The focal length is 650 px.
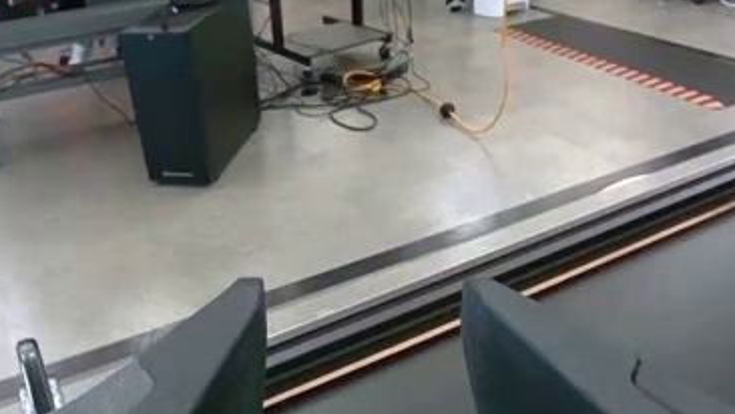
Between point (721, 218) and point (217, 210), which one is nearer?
point (721, 218)

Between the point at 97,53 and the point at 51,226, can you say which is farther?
the point at 97,53

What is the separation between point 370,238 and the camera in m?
1.95

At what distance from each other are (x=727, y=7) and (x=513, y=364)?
14.164 ft

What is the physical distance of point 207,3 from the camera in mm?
2236

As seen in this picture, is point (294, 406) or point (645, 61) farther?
point (645, 61)

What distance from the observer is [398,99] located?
286.7 cm

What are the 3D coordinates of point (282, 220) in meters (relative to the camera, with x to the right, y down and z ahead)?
(-0.273, 0.041, 2.036)

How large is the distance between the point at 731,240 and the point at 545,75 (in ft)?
8.98

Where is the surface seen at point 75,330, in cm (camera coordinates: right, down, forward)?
(-74.8, 31.6, 160.5)

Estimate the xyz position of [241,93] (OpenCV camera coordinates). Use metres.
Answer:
(-0.485, -0.435, 2.456)

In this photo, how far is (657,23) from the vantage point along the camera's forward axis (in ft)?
11.78

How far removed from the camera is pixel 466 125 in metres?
2.61

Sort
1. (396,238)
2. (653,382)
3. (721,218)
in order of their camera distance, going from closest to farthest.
(653,382) → (721,218) → (396,238)

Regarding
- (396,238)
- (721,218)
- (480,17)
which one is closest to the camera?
(721,218)

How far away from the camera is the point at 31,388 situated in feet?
0.89

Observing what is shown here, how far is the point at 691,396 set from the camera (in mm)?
70

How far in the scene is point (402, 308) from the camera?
1.149 ft

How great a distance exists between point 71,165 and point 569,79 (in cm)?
215.7

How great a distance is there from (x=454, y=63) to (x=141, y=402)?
10.808ft

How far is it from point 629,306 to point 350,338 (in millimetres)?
156

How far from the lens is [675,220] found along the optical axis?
0.44 metres

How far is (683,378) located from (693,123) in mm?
2494
